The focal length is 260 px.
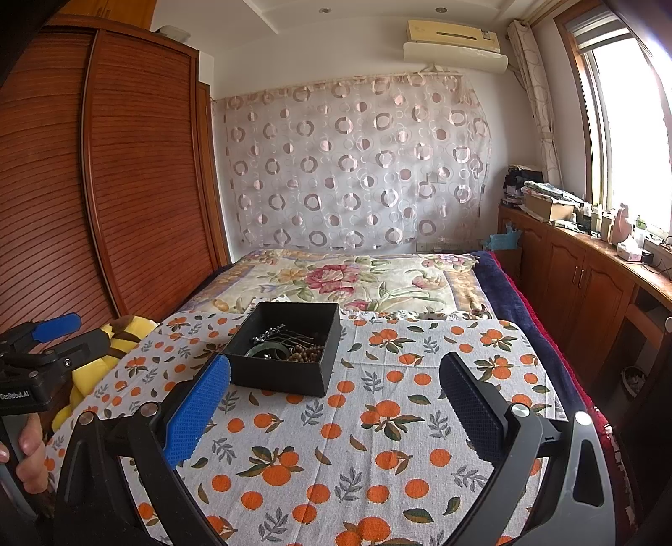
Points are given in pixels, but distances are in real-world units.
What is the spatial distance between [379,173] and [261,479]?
2096 mm

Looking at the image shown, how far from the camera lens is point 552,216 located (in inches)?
44.89

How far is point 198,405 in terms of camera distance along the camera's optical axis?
7.9cm

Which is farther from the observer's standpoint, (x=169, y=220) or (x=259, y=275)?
(x=259, y=275)

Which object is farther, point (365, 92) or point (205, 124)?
point (205, 124)

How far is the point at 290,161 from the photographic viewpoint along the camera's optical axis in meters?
2.00

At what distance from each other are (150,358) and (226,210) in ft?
7.19

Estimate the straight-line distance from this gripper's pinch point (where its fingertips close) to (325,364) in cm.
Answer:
16.9

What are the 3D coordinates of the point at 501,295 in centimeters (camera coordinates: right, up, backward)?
(71.4, -5.1, -94.6)

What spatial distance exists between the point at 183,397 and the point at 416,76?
234.3 cm

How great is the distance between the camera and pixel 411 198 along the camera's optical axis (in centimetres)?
198.1

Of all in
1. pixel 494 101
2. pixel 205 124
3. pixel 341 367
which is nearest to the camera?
pixel 341 367

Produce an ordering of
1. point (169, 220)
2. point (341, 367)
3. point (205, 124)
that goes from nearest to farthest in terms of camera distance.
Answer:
1. point (341, 367)
2. point (169, 220)
3. point (205, 124)

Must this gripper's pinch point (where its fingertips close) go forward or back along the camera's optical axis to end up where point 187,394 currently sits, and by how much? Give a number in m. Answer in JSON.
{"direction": "back", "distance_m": 0.053}

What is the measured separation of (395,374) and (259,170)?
7.235 feet

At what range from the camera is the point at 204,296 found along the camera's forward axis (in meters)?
1.01

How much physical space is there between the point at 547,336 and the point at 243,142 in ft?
8.18

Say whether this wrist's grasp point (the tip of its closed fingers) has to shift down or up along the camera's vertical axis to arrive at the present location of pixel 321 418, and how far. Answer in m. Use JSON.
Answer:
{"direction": "down", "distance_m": 0.113}

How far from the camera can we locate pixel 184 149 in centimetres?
104.4

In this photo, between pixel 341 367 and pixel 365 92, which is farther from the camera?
pixel 365 92

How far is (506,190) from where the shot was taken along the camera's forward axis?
1729 millimetres

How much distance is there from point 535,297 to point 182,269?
2109 millimetres

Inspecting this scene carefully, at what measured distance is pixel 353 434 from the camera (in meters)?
0.23

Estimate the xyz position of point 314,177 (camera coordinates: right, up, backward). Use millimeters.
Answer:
(-170, 884, -2029)

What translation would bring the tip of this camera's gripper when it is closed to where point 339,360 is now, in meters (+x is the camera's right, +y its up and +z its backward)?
(0.006, -0.069, -0.216)

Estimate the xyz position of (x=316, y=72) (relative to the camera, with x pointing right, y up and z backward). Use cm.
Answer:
(-15.1, 177.5, -164.9)

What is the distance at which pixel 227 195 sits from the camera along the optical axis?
7.198 feet
